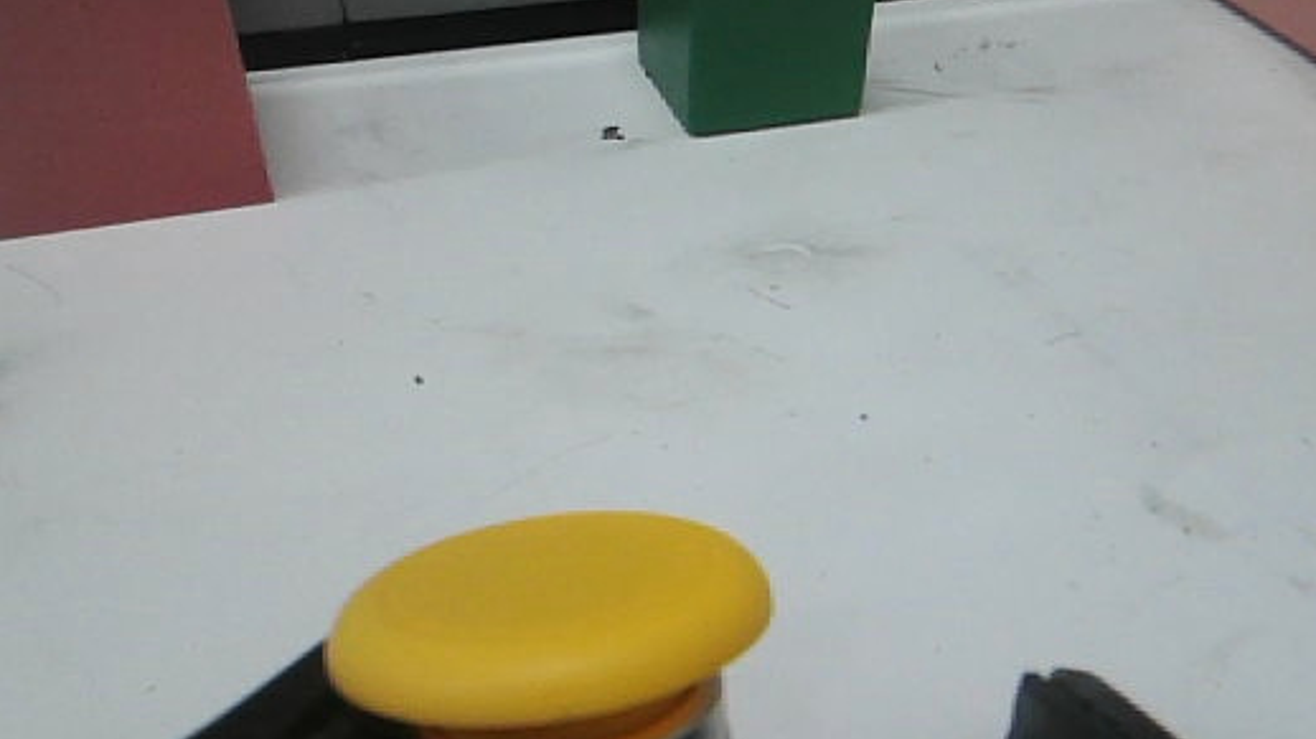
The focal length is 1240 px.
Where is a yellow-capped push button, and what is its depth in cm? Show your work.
Pixel: (585, 615)
Edges: (329, 657), (768, 584)
Size in the image = √((768 − 329)² + (657 − 584)²) = 445 px
Actual size ≈ 3.7 cm
Distance = focal length × actual size / size in the image = 1240 × 3.7 / 445 = 10.3 cm
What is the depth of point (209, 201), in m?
0.283
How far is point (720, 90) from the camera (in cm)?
31.4
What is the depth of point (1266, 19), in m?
0.376
